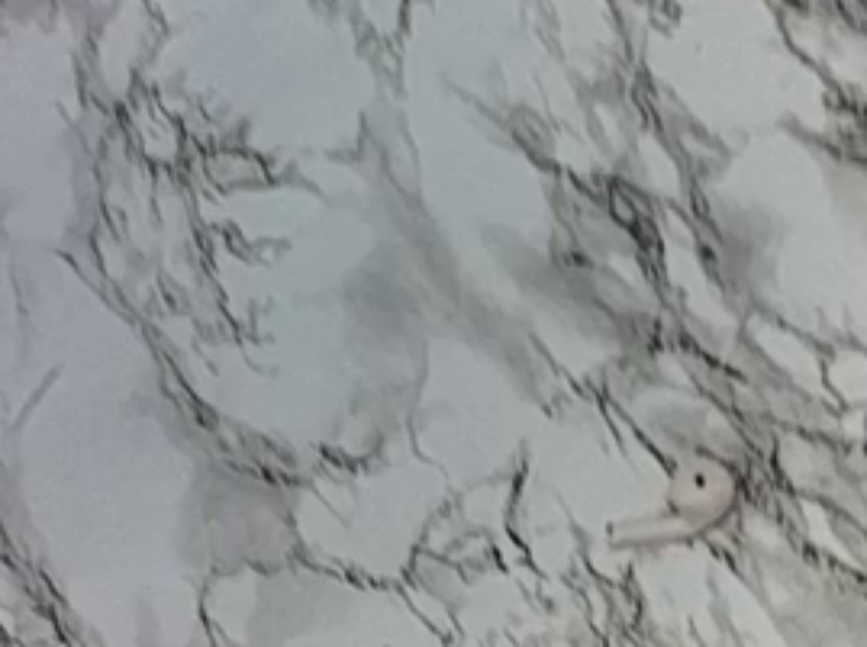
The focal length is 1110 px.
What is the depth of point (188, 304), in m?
0.34
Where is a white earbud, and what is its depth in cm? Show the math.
Position in the image: (704, 487)
Endpoints: (640, 546), (726, 468)
Size in pixels = √((726 - 640)² + (546 - 468)²) = 116 px
Actual size ≈ 2.8 cm
Depth = focal length × actual size / size in pixels = 1110 × 2.8 / 116 = 26.8 cm
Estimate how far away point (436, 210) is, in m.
0.33
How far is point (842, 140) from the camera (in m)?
0.30
